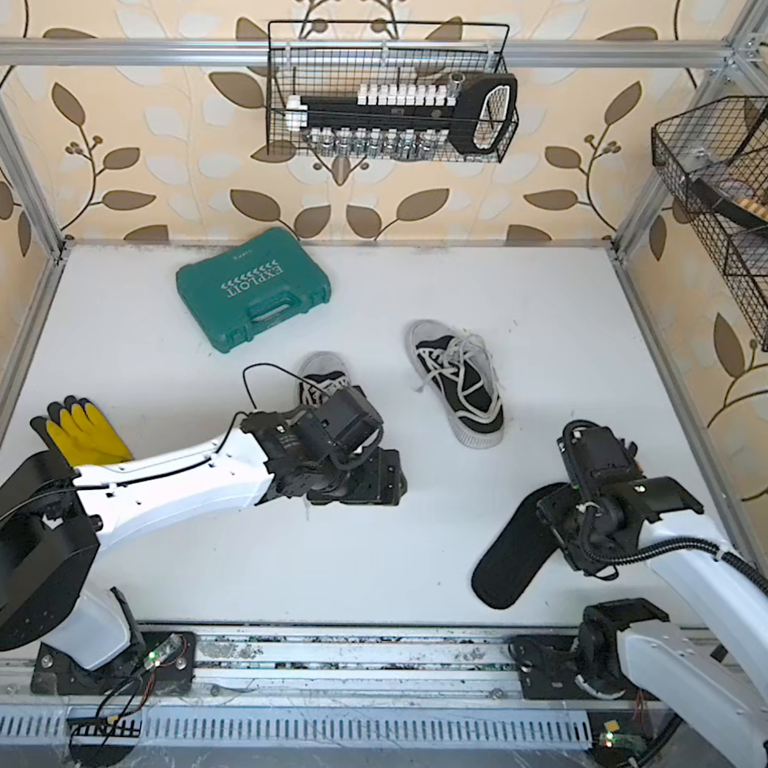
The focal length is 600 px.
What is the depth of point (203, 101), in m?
1.02
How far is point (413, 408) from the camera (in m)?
0.99
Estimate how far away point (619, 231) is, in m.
1.24
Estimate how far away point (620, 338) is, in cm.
109.4
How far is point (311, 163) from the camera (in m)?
1.12
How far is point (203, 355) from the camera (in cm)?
106.0
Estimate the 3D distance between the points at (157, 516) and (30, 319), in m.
0.82
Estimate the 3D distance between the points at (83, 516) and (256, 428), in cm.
18.7
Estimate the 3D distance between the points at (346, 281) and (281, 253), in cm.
14.2
